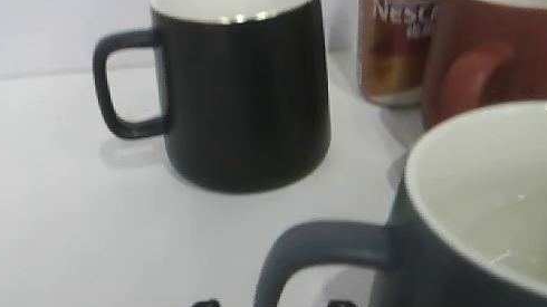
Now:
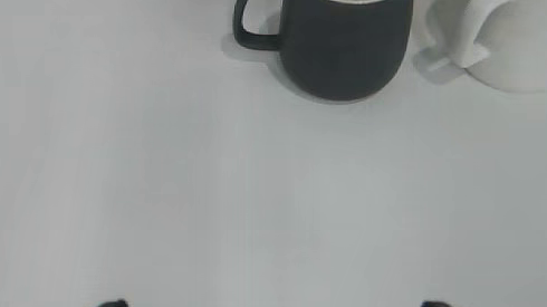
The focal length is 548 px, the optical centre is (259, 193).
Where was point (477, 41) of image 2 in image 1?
out of view
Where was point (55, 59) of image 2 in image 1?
out of view
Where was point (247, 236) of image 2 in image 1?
out of view
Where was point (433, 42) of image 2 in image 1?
out of view
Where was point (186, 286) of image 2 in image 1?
out of view
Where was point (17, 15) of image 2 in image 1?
out of view
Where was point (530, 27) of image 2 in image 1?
out of view
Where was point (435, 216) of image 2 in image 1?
out of view
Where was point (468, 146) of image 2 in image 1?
out of view
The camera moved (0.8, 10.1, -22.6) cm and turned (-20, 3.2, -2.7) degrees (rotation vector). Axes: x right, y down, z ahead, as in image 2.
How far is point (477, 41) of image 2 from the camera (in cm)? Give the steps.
In image 1: out of view, so can't triangulate
Depth by eye ≈ 38.1 cm
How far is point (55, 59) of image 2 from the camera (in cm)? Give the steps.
In image 1: out of view, so can't triangulate
Depth by eye ≈ 41.2 cm
